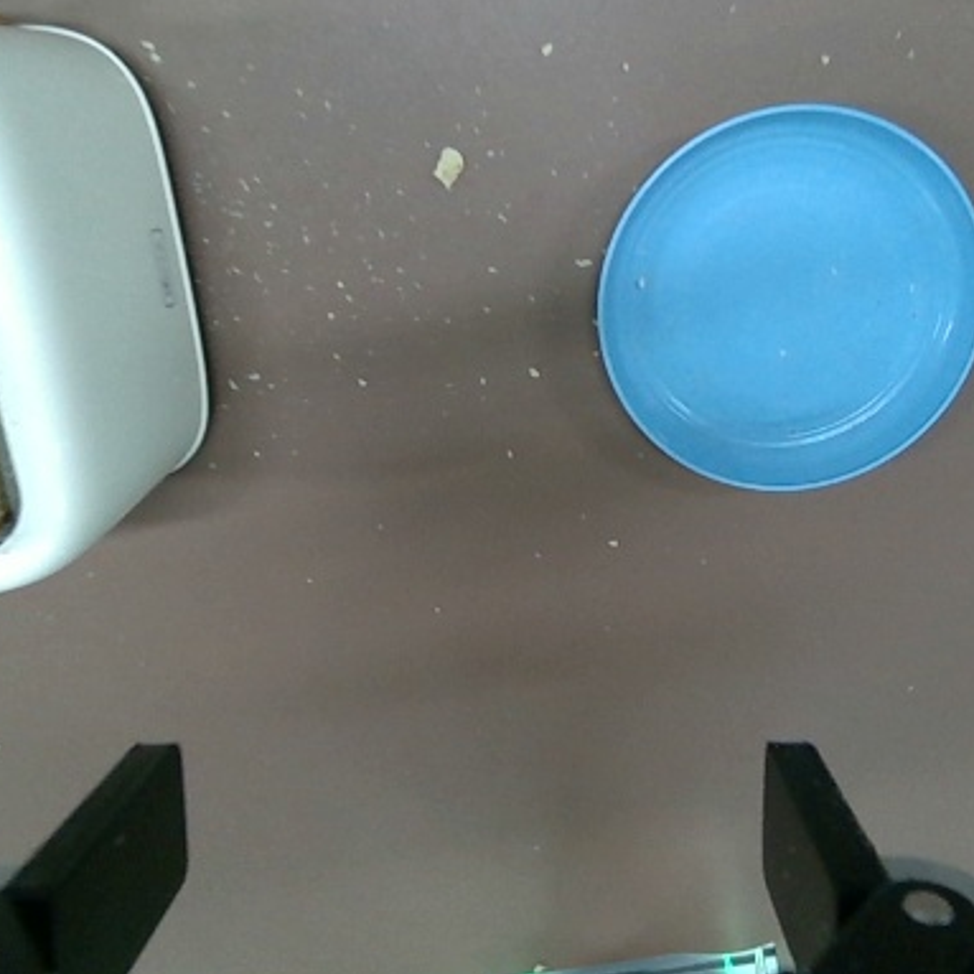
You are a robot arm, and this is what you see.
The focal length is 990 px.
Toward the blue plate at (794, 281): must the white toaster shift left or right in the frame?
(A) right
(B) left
A

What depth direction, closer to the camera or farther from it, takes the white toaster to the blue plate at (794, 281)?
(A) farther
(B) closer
A

